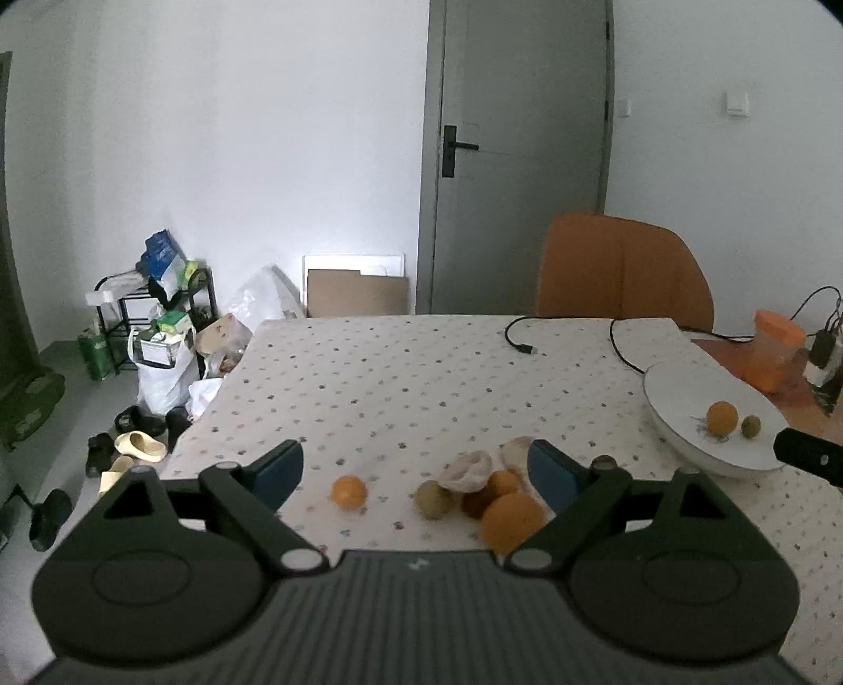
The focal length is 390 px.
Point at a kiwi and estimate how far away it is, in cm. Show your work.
Position in the image: (434, 499)
Edges: (418, 486), (447, 515)
Span in the image = √((447 − 418)² + (515 − 486)²) = 41 px
Real span ≈ 2.9 cm
Distance = focal length × real span / span in the image = 390 × 2.9 / 41 = 27.6 cm
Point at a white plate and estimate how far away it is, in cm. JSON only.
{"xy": [679, 392], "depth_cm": 38.7}
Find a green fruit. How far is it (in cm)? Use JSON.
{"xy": [750, 427], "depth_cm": 30.5}
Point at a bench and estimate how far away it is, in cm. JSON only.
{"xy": [400, 379], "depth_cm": 42.8}
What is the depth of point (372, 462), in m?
0.312
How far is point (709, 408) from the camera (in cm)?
37.1
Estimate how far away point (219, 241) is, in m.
1.598
